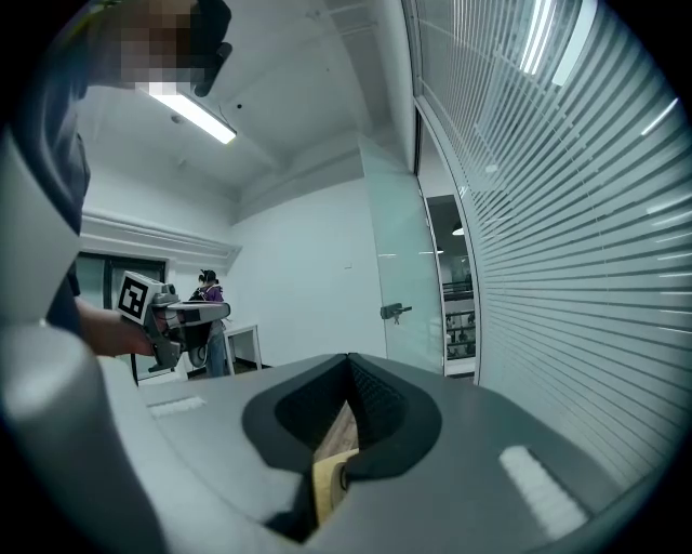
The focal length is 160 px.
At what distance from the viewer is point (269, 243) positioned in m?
2.273

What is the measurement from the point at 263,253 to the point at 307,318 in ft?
3.970

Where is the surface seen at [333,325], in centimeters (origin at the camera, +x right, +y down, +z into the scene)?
(-17.4, 59.7, 188.1)

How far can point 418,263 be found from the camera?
49.08 inches

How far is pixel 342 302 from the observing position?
6.116 ft

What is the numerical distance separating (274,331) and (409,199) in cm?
234.2

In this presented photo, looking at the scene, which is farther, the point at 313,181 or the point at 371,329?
the point at 313,181

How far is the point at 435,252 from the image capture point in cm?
151.6

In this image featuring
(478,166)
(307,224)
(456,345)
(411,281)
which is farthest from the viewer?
(307,224)

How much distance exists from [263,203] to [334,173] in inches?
51.92

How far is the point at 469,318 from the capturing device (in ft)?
5.256

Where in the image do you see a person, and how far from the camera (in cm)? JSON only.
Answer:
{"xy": [208, 289], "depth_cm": 166.0}

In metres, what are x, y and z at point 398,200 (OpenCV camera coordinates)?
(0.393, -0.581, 1.184)

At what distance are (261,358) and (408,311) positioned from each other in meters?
2.392

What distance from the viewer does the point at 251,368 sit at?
2.220 meters

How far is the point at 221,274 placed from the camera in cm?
253.4

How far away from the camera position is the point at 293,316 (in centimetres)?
206.4

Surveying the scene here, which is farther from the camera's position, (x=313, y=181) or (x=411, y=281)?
(x=313, y=181)
